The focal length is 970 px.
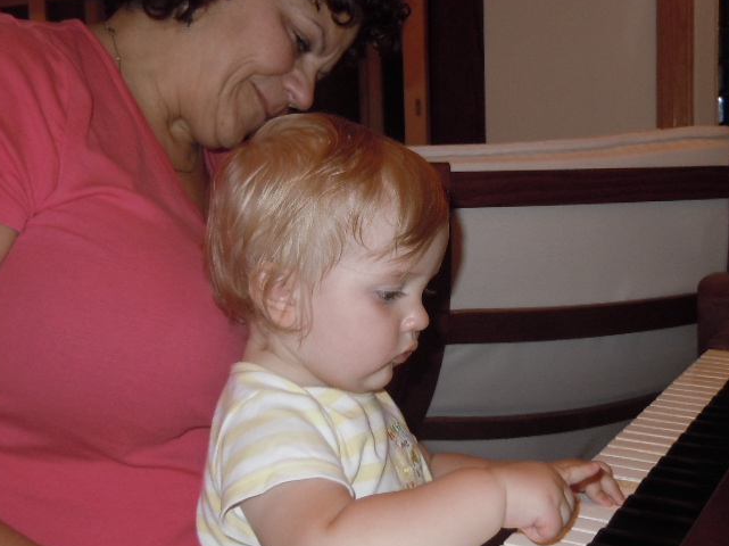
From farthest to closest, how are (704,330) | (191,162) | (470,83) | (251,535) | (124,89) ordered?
1. (470,83)
2. (704,330)
3. (191,162)
4. (124,89)
5. (251,535)

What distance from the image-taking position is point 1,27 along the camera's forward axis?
1.00 metres

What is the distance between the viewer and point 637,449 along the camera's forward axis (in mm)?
1057

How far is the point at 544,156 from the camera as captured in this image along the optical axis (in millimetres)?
1812

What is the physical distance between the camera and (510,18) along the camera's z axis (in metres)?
4.02

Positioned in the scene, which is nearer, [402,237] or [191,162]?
[402,237]

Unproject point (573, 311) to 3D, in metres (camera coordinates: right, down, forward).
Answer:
(0.40, 0.07, 1.83)

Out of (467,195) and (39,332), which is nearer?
(39,332)

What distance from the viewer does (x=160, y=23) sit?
1.22 metres

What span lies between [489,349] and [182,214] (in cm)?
86

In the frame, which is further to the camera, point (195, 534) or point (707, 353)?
point (707, 353)

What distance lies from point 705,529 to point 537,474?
5.4 inches

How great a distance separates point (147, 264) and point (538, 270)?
0.96 meters

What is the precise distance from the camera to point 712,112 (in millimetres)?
3758

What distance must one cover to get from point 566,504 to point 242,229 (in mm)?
404

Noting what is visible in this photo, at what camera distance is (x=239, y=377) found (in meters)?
0.95

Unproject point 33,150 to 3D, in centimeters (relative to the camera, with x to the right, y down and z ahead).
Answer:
(-31, -12, 93)

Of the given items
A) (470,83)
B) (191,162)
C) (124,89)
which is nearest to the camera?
(124,89)

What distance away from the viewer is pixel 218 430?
93 cm

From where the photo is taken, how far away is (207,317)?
104 centimetres

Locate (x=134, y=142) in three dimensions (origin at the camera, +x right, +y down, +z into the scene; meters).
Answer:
(-0.25, -0.14, 1.08)

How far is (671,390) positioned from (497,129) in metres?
2.96

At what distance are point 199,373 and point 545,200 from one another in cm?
91
